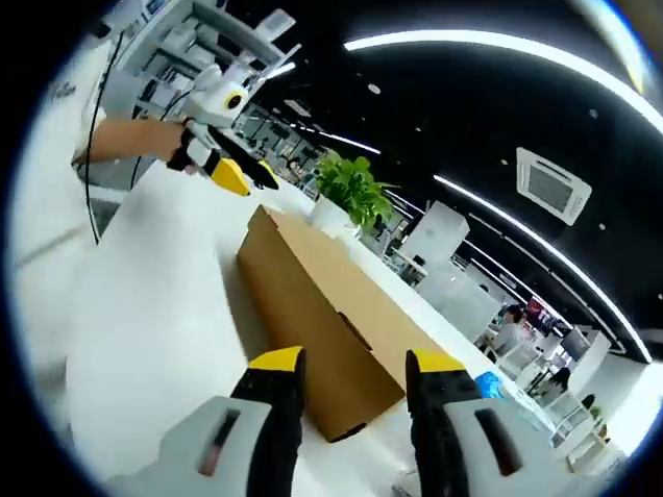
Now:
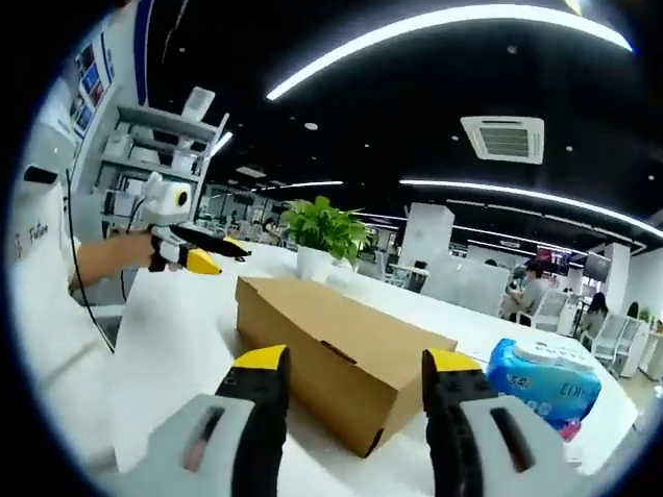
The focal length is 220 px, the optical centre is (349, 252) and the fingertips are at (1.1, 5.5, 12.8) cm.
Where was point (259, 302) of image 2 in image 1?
[274, 239]
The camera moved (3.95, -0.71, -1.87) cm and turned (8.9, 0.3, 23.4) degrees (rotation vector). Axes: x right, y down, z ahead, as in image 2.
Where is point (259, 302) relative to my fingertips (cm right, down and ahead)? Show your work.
Same point in image 1: (274, 239)
Lens distortion: too large to triangulate
Depth ≈ 26.2 cm
Right of the camera ≈ -11.7 cm
Down from the camera ≈ 6.5 cm
Offset = (right, down, depth) − fingertips = (-11.7, 6.5, 26.2) − (1.1, 5.5, 12.8) = (-12.8, 1.0, 13.4) cm
Between the fingers? no
